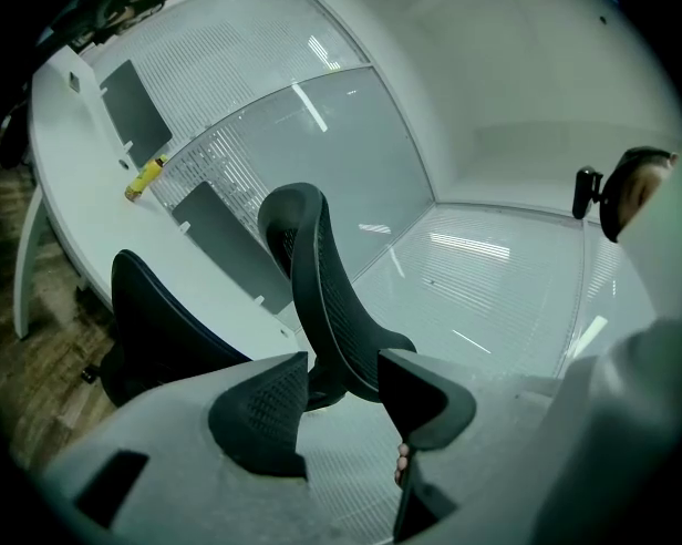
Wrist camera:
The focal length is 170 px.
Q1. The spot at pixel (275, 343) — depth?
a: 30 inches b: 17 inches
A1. a

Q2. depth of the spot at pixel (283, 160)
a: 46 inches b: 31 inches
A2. b

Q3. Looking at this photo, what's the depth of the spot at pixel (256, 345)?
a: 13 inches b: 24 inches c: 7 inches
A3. b

